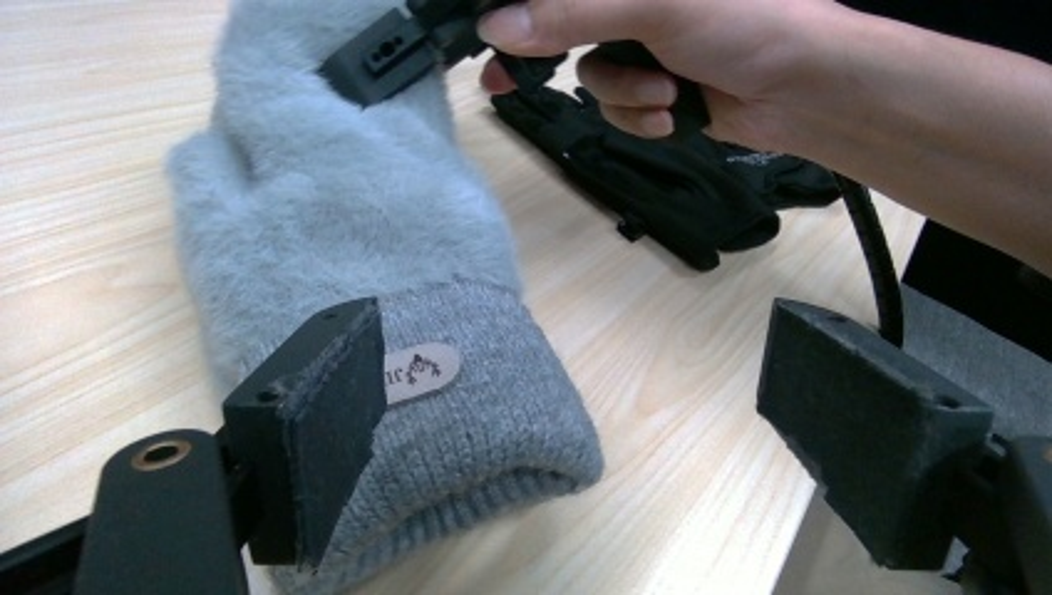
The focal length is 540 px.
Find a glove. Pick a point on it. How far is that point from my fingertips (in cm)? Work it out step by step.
Where the fingertips would meet: pixel (572, 333), depth ≈ 11.4 cm
Glove: pixel (338, 209), depth ≈ 17.1 cm
Ahead = object depth - fingertip depth = 17.1 - 11.4 = 5.7 cm
Right of the fingertips ≈ -6.9 cm
Down from the fingertips ≈ -3.5 cm
Total distance = √(ahead² + right² + down²) = √(5.7² + (-6.9)² + (-3.5)²) = 9.6 cm
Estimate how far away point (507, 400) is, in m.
0.144
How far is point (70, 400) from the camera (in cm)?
17.4
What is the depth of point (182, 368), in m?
0.190
